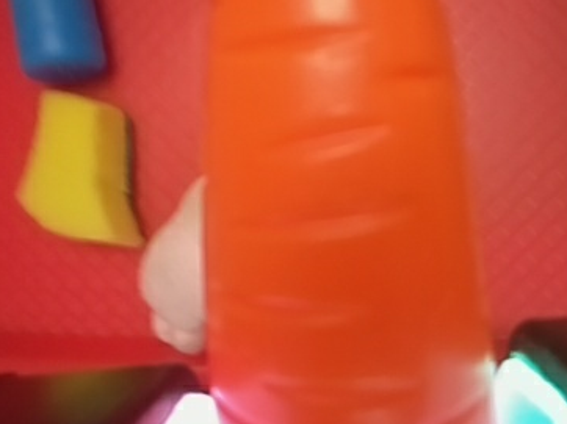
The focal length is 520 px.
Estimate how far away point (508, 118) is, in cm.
22.3
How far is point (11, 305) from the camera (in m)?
0.234
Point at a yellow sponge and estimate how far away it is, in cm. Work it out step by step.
Position in the image: (75, 182)
Edge pixels: (74, 238), (107, 104)
Size in the image = sqrt((107 - 74)^2 + (238 - 104)^2) = 138 px
Actual size: about 5.6 cm
Distance = focal length * actual size / size in the image = 520 * 5.6 / 138 = 21.1 cm
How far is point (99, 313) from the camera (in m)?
0.233
